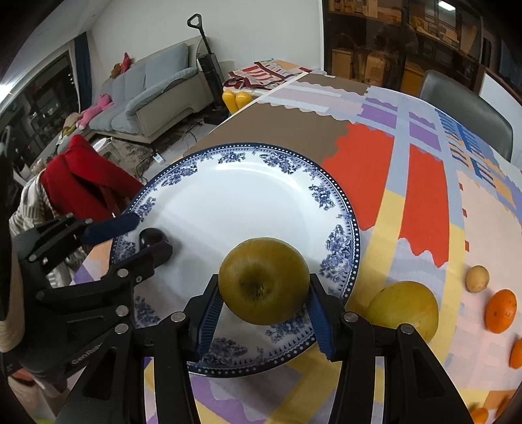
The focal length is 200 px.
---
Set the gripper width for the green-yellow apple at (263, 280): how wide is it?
~46 mm

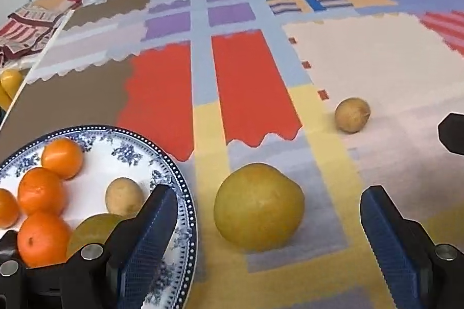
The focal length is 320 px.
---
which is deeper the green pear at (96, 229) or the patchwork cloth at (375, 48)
the patchwork cloth

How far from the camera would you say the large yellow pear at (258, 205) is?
~150 mm

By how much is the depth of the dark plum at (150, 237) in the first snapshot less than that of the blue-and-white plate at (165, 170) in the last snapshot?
63 mm

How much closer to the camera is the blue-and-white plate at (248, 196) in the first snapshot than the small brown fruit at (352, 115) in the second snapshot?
45 mm

